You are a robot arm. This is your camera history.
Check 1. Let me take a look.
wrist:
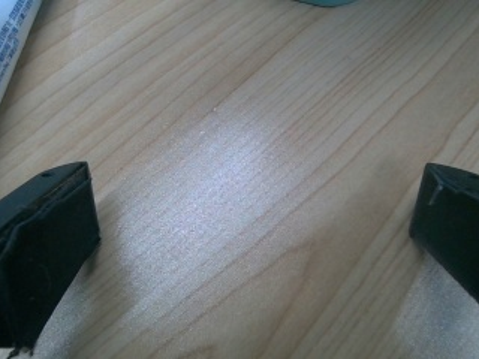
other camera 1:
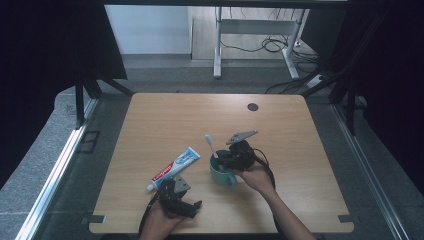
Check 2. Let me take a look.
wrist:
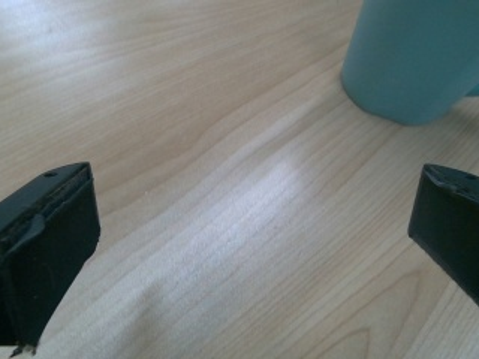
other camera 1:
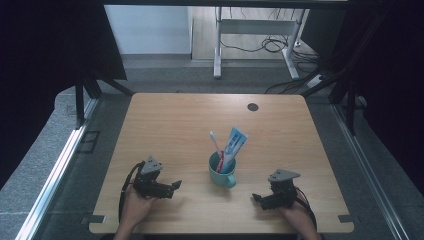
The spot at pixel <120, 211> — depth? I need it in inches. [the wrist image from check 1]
3.8 in
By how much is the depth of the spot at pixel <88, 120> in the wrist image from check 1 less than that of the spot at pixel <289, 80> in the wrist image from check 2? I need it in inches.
4.2 in
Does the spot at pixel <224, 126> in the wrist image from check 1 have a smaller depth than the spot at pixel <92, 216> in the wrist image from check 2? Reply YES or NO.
NO
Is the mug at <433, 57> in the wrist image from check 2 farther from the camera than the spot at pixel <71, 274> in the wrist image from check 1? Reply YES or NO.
YES
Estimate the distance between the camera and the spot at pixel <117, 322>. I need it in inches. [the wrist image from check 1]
3.4 in
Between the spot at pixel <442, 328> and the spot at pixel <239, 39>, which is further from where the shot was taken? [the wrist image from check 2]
the spot at pixel <239, 39>
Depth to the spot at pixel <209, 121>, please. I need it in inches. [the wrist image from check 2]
7.5 in
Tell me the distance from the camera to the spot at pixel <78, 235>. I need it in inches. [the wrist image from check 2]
3.1 in
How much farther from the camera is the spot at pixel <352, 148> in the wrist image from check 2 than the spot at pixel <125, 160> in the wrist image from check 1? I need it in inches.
3.5 in
